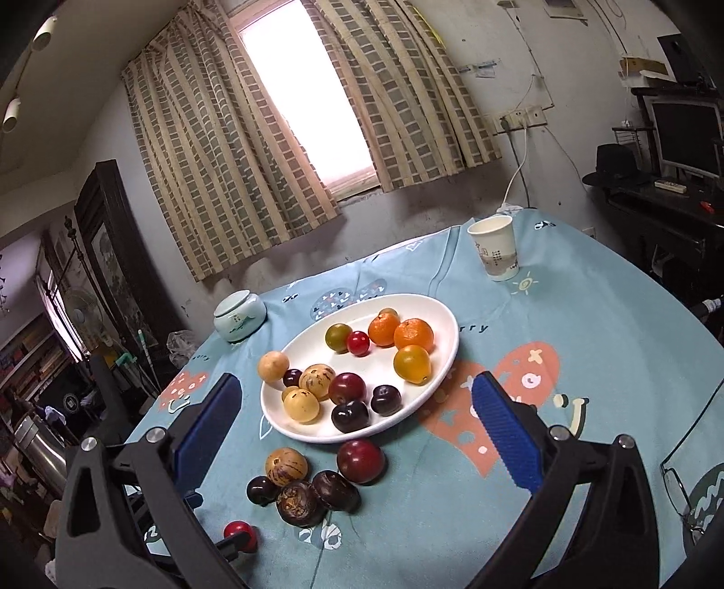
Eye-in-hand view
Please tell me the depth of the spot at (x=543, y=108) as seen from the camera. Around 76.9 centimetres
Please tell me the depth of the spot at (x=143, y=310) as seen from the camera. Around 133.2 centimetres
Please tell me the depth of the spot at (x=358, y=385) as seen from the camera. Around 27.5 centimetres
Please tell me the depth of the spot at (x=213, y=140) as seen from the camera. Around 96.4 centimetres
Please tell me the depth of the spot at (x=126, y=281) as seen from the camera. Around 126.9 centimetres
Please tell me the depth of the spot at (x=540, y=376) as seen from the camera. Around 21.1 centimetres
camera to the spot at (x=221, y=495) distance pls Around 22.7 centimetres
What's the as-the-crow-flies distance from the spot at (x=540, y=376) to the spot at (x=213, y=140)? Around 133.8 centimetres
